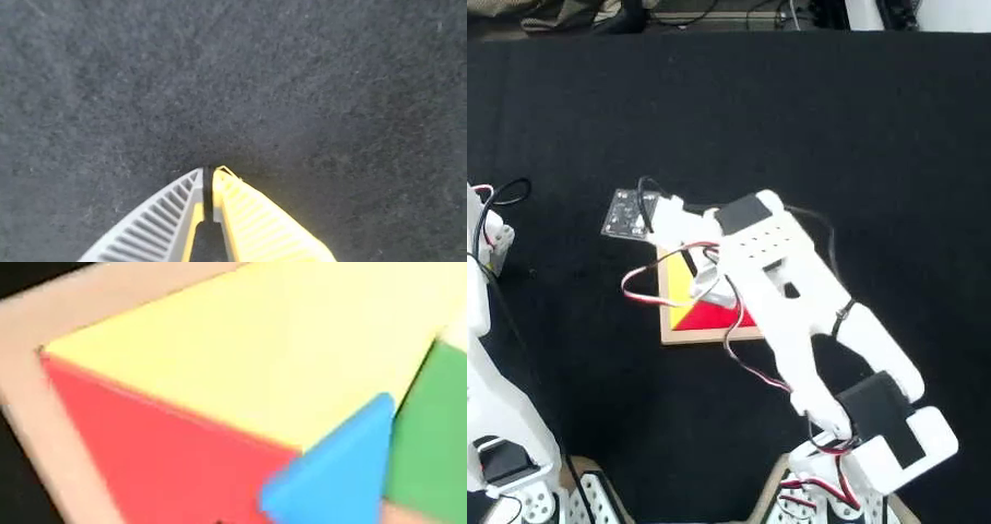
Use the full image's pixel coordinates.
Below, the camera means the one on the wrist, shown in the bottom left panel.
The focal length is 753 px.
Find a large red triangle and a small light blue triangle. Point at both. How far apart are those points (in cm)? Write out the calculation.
Large red triangle: at (156, 467), depth ≈ 16.1 cm
Small light blue triangle: at (334, 500), depth ≈ 15.7 cm
Difference across the image ≈ 3.8 cm
Depth difference = 16.1 − 15.7 = 0.4 cm
Distance = √(difference across the image² + depth difference²) = √(3.8² + 0.4²) = 3.8 cm
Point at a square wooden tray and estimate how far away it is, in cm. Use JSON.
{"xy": [17, 367], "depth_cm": 14.9}
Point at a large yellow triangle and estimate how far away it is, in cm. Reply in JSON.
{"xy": [283, 334], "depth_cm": 15.4}
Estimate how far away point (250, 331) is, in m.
0.152
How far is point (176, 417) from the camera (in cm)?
15.7
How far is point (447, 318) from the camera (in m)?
0.160
